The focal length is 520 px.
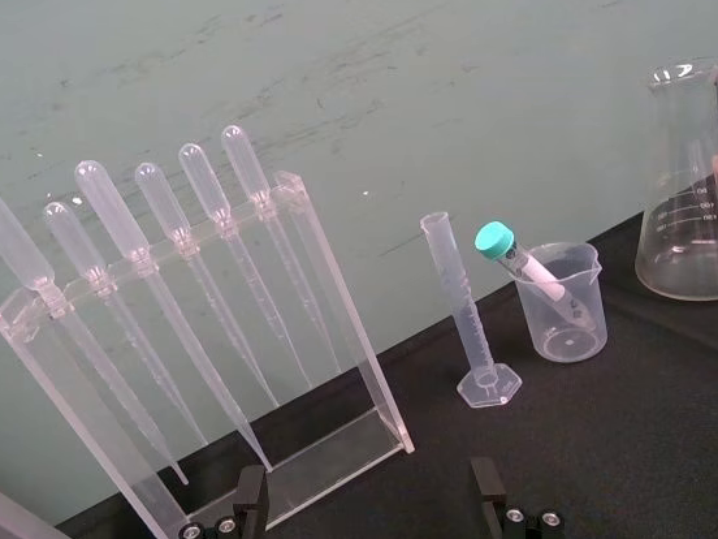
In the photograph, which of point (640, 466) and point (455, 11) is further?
point (455, 11)

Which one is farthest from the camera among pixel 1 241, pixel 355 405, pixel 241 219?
pixel 355 405

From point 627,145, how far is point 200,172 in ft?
2.225

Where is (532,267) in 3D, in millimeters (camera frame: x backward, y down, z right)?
(-316, -1, 105)

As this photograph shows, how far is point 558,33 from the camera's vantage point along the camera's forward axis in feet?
2.152

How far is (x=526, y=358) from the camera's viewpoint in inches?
13.54

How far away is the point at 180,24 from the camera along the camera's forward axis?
20.55 inches

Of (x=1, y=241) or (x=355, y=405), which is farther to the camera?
(x=355, y=405)

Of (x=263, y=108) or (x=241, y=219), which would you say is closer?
(x=241, y=219)

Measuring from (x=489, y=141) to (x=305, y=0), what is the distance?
28.1 centimetres

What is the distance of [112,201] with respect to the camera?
246mm

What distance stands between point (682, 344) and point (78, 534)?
16.56 inches

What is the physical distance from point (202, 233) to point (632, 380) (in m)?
0.255

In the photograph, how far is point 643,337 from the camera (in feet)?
1.046

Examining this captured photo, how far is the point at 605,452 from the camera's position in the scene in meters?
0.259

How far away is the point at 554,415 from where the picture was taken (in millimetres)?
292

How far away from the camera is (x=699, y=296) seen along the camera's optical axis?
0.325 metres

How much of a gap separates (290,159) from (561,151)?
0.373m

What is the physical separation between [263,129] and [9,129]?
249 millimetres

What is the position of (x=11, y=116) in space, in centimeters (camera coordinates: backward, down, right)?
(-49.8, -14.9, -34.0)

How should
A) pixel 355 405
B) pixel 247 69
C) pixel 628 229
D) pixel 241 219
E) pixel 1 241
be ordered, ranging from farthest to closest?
1. pixel 247 69
2. pixel 628 229
3. pixel 355 405
4. pixel 241 219
5. pixel 1 241

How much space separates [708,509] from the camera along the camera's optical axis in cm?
21.5

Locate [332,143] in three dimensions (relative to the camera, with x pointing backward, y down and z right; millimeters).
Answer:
(-604, -146, -31)
